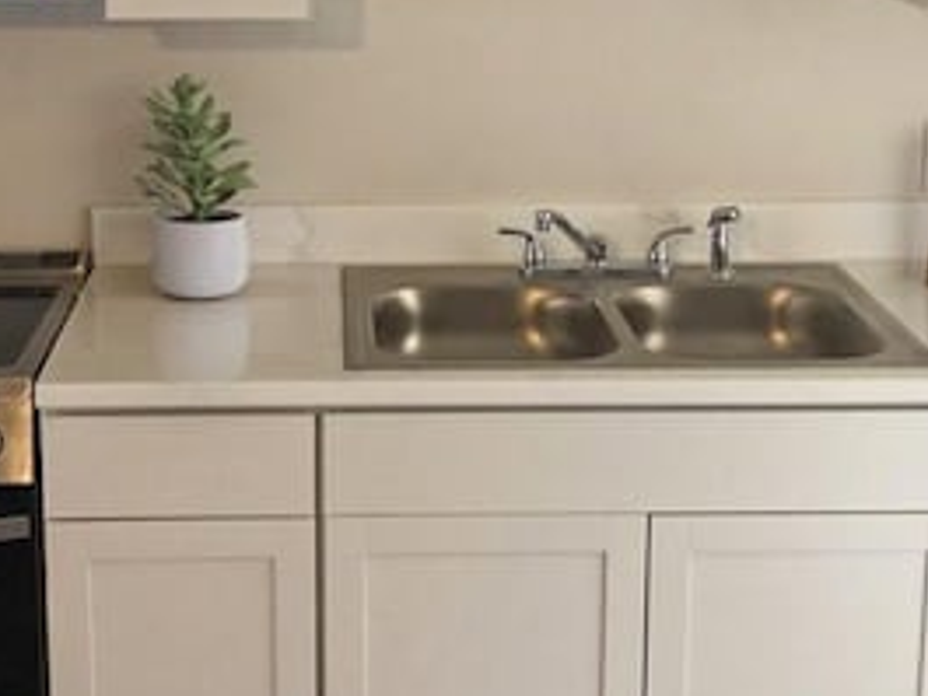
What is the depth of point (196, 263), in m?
2.59
